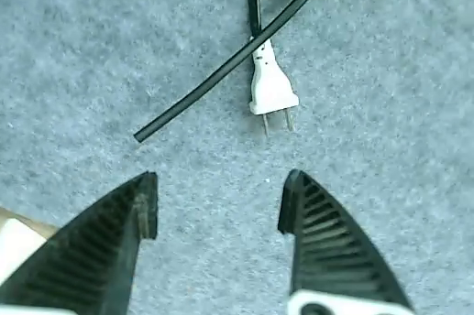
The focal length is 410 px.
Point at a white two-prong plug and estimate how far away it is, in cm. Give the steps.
Position in the image: (273, 94)
Edge pixels: (252, 98), (288, 80)
Size in pixels = sqrt((288 - 252)^2 + (98 - 80)^2) = 40 px
Actual size: about 2.0 cm
Distance = focal length * actual size / size in pixels = 410 * 2.0 / 40 = 20.5 cm
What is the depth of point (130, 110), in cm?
21.2
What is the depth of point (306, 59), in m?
0.216
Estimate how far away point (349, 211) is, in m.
0.248
